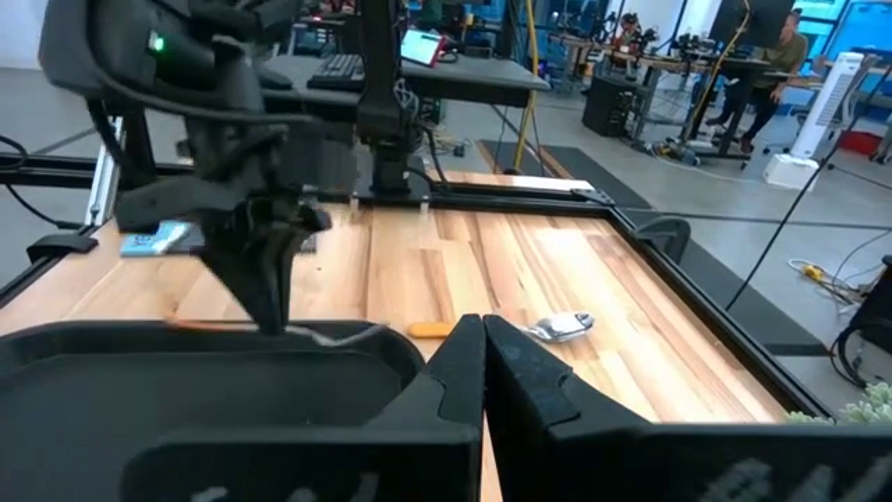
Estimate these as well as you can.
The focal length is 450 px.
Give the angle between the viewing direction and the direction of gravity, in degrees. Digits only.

59

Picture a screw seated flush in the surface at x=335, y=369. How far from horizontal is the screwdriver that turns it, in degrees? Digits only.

89

